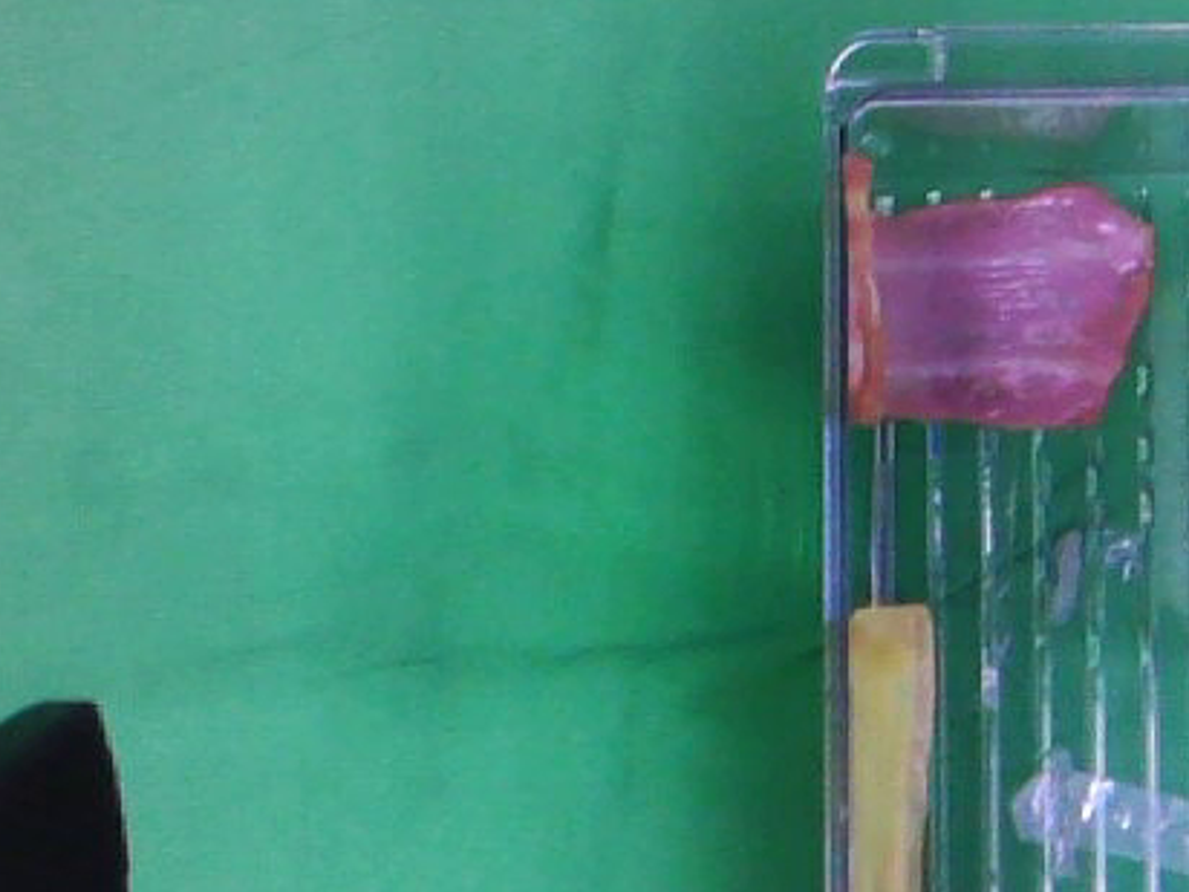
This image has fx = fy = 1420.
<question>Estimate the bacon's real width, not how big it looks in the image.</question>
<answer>About 4.8cm across.</answer>
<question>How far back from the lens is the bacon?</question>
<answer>It's roughly 29.6cm from the lens.</answer>
